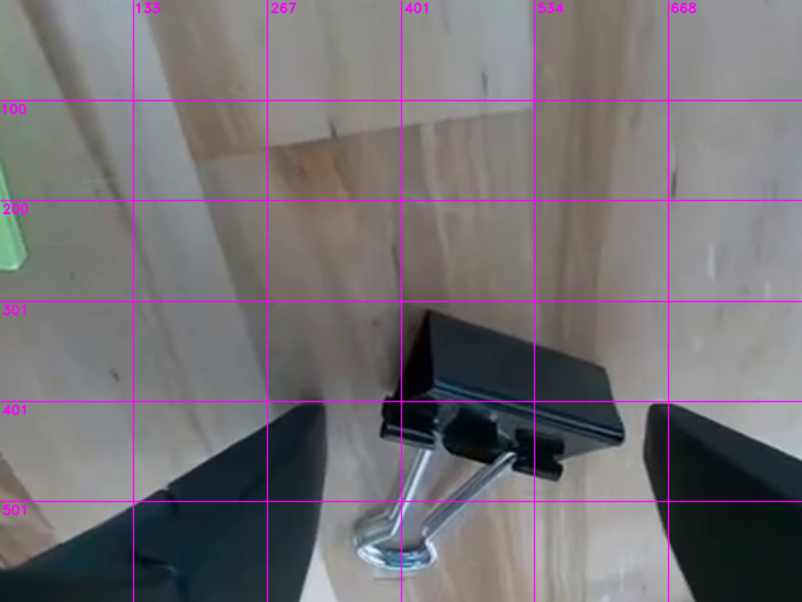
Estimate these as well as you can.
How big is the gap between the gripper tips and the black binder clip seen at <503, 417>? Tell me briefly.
It's 15 mm.

